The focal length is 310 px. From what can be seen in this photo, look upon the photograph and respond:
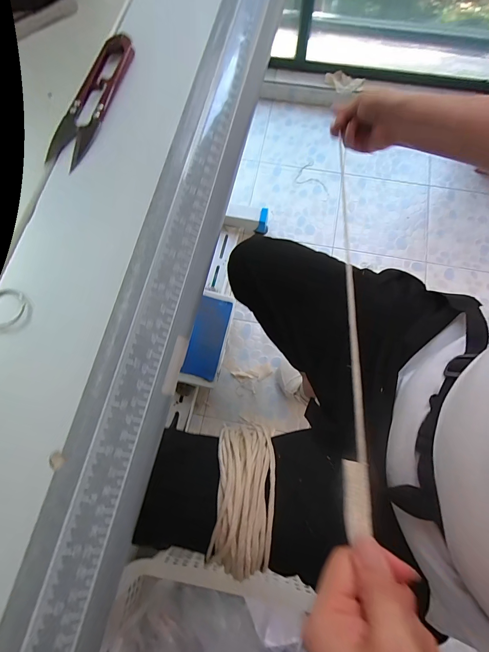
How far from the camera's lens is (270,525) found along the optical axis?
301 millimetres

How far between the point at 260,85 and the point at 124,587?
58.68 inches

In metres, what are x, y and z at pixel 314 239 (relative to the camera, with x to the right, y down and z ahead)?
(0.231, -0.285, 1.028)

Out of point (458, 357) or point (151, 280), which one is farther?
point (458, 357)

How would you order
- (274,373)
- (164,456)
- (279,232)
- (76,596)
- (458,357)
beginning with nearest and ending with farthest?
(76,596) < (458,357) < (164,456) < (274,373) < (279,232)

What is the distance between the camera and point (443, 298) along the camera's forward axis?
395 millimetres

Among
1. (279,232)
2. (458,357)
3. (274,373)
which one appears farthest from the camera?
(279,232)

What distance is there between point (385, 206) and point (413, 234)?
143 mm

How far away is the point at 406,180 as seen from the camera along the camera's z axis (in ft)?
3.615

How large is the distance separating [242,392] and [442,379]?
24.75 inches

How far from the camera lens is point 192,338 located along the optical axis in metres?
0.863

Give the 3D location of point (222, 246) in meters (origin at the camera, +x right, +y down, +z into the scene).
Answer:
(-0.070, -0.254, 1.001)

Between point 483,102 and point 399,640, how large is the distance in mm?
509

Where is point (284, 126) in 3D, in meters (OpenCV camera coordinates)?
(0.153, -0.757, 1.182)

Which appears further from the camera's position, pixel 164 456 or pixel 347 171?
pixel 347 171

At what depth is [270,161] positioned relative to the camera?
1126mm

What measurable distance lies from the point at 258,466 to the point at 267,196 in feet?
3.128

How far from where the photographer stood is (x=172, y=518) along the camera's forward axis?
0.318 m

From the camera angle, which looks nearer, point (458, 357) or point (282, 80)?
point (458, 357)

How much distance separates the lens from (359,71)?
3.669ft

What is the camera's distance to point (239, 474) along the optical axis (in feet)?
1.036

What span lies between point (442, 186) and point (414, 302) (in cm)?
95.0

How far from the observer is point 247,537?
0.289 meters
